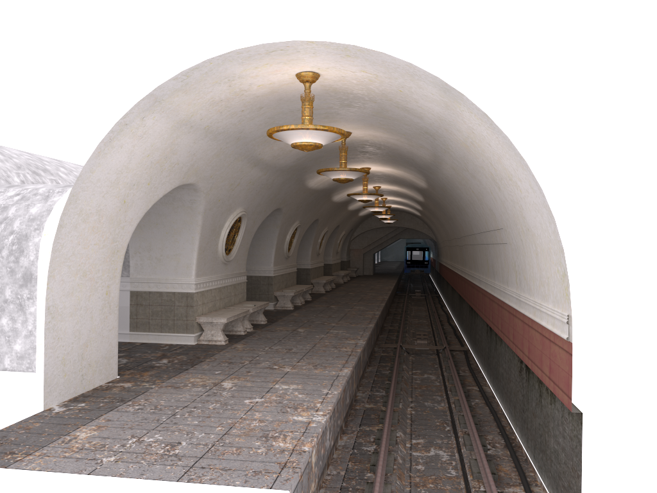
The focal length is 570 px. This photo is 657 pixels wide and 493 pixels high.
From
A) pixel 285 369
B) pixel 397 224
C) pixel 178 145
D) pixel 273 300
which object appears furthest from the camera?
pixel 397 224

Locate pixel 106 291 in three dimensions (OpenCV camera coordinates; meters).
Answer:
(-2.97, 0.60, 7.62)

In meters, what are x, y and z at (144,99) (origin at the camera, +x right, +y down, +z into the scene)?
(-2.02, -1.60, 6.23)

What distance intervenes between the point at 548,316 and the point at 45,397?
574cm

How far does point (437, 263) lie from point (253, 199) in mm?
26052

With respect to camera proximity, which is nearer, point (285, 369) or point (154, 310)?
point (285, 369)

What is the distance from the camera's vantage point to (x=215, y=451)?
5.16 m

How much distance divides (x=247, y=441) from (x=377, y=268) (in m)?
42.6

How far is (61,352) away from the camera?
666cm

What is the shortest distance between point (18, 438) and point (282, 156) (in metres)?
7.29

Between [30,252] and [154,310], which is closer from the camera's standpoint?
[30,252]

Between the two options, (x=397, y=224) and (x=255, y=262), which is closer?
(x=255, y=262)

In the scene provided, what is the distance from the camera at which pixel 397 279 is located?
32427 mm

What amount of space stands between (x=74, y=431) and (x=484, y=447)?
541 centimetres

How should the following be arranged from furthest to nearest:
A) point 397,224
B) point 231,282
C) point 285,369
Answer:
point 397,224 → point 231,282 → point 285,369

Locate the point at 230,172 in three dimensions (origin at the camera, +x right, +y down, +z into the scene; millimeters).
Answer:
(-1755, -1318, 10205)

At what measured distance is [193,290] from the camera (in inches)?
419

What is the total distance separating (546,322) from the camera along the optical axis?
6.55m

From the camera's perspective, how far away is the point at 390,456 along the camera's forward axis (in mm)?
7641

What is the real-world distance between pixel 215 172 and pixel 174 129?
2292 millimetres

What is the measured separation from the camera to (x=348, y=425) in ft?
30.1

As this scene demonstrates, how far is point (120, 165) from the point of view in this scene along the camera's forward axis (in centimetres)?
693

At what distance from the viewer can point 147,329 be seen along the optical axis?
10.8 m
